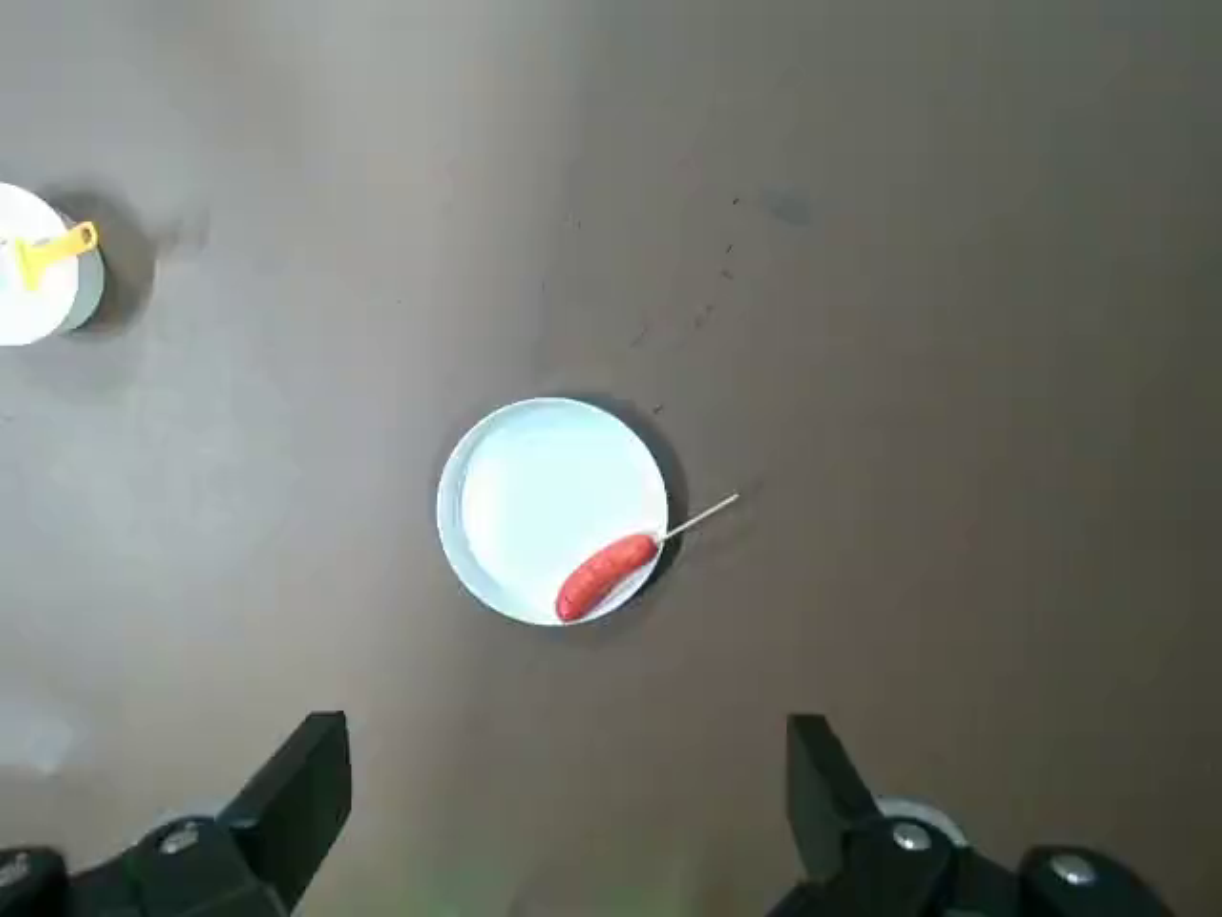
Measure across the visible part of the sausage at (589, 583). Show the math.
Actual span ≈ 9.2 cm
Edges: (558, 610), (647, 535)
Apparent span = √((647 - 558)² + (610 - 535)²) = 116 px
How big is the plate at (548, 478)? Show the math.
Actual span ≈ 17.9 cm
Edges: (462, 579), (624, 426)
Apparent span = √((624 - 462)² + (579 - 426)²) = 223 px
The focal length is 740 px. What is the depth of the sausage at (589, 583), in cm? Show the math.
Depth = focal length · actual span / apparent span = 740 · 9.2 / 116 = 58.7 cm
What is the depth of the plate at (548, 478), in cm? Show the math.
Depth = focal length · actual span / apparent span = 740 · 17.9 / 223 = 59.4 cm
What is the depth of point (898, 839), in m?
0.095
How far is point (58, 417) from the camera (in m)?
0.608
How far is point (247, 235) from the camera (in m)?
0.583
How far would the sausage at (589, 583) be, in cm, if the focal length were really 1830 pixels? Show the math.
Depth = focal length · actual span / apparent span = 1830 · 9.2 / 116 = 145.1 cm
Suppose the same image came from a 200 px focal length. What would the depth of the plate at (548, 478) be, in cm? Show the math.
Depth = focal length · actual span / apparent span = 200 · 17.9 / 223 = 16.1 cm
